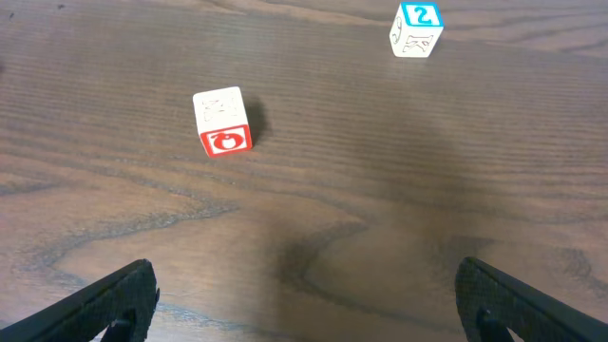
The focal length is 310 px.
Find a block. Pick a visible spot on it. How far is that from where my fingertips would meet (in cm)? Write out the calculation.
Where the fingertips would meet: at (300, 283), depth: about 9.5 cm
Block: at (416, 28), depth: about 23.2 cm
Ahead = object depth - fingertip depth = 23.2 - 9.5 = 13.7 cm
Right of the fingertips: about 8.8 cm
Down from the fingertips: about -14.2 cm
Total distance = sqrt(ahead^2 + right^2 + down^2) = sqrt(13.7^2 + 8.8^2 + (-14.2)^2) = 21.6 cm
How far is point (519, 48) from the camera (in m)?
0.268
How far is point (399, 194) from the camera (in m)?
0.199
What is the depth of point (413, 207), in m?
0.195
